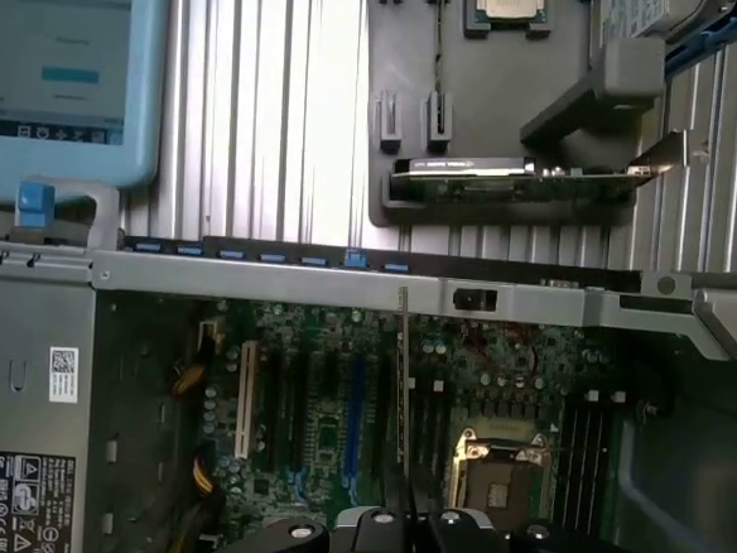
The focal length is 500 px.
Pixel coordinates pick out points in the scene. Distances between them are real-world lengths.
1. What is the direct line distance between point <388, 181> and point <548, 456>?
9.5 inches
2. What is the direct line distance between point <394, 35> and point <51, 508>?
14.6 inches
3. What is the direct line distance between point <495, 341> and point <697, 370>?
5.1 inches
4. Point <548, 456> — depth?
14.9 inches
5. How far does the camera sit from point <697, 370>?
12.0 inches
6. Point <388, 181> closer than 25 inches to the lens?
yes
